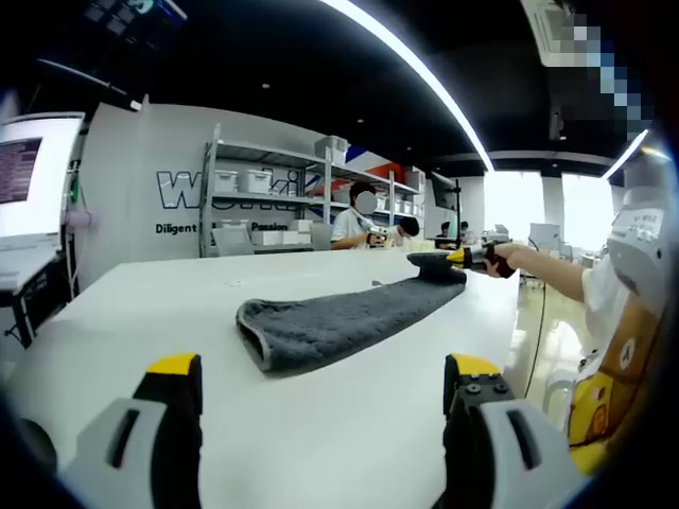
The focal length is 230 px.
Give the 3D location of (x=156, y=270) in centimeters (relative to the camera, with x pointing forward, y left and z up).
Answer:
(69.9, 72.6, -5.9)

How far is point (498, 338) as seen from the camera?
263mm

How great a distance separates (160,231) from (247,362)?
8.047 ft

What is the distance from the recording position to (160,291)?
452 mm

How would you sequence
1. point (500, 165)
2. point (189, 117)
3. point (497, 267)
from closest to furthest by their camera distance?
point (497, 267)
point (189, 117)
point (500, 165)

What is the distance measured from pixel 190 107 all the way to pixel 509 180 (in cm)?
661.9

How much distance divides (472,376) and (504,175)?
6.314 m

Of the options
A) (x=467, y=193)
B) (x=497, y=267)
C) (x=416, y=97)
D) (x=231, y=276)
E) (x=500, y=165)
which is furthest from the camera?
(x=467, y=193)

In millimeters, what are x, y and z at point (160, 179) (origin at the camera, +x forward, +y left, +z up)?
(1802, 1913, 847)

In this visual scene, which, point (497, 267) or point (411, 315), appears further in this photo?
point (497, 267)

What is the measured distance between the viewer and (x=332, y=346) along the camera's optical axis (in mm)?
250

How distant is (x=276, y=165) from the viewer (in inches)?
113.44

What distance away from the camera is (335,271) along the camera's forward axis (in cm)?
80.5

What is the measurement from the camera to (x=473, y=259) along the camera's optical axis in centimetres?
50.0

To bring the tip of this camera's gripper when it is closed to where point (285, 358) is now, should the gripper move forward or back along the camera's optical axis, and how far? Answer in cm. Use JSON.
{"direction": "forward", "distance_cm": 9.0}

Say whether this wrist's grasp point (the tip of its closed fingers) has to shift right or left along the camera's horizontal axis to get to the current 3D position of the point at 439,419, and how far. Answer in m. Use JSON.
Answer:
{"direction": "right", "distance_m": 0.094}

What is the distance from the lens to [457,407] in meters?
0.059

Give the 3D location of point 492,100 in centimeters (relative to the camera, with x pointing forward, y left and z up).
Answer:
(212.5, -245.3, 241.6)

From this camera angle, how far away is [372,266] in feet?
3.092

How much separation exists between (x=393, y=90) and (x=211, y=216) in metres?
3.038

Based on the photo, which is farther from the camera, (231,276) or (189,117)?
(189,117)

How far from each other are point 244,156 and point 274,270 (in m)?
2.125

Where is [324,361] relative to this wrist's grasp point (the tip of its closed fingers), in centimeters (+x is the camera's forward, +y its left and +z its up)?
(11.3, 0.9, -7.0)

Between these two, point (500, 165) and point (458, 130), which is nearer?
point (458, 130)

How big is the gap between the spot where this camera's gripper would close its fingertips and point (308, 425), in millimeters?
91

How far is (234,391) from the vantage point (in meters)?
0.174

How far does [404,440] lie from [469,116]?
4.347 m
